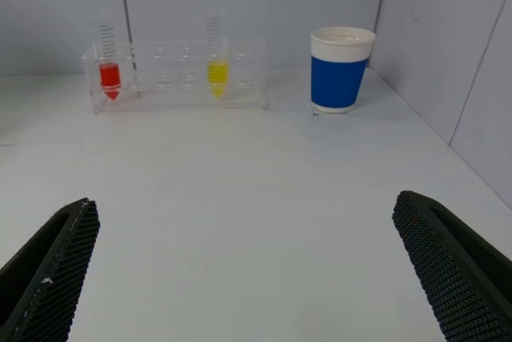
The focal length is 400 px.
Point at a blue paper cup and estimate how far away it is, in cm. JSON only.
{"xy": [341, 47], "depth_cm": 45.9}
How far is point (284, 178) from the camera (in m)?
0.401
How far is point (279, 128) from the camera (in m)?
0.492
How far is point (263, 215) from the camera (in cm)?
35.5
